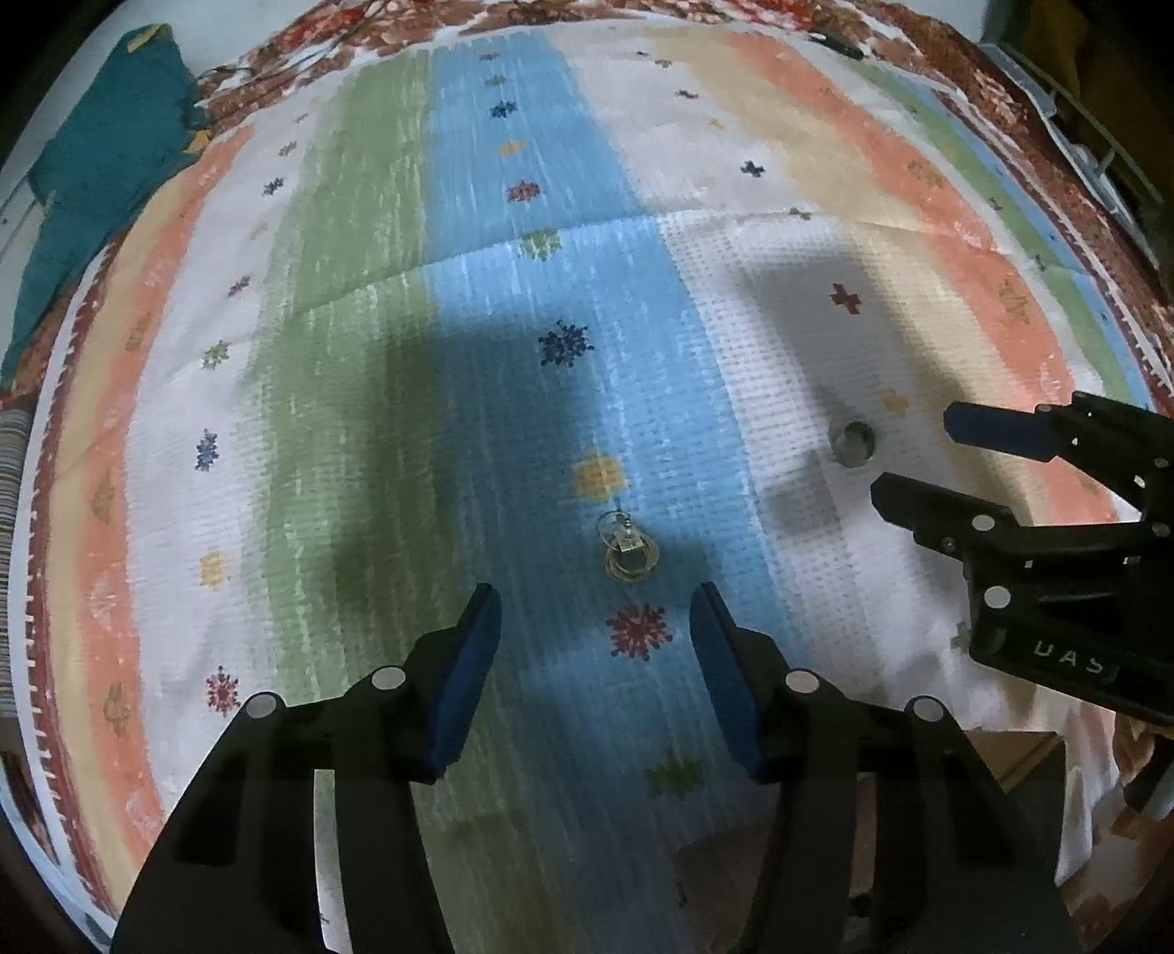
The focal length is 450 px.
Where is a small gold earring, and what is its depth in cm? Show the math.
Location: (628, 552)
Opposite edges: (597, 521), (648, 575)
Apparent size = √((648 − 597)² + (575 − 521)²) = 74 px
Physical size ≈ 2.6 cm
Depth = focal length × physical size / apparent size = 450 × 2.6 / 74 = 15.8 cm
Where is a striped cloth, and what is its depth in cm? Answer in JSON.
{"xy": [353, 309], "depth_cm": 18.7}
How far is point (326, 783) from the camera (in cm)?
12.7
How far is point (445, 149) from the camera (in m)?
0.226
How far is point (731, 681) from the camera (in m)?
0.086
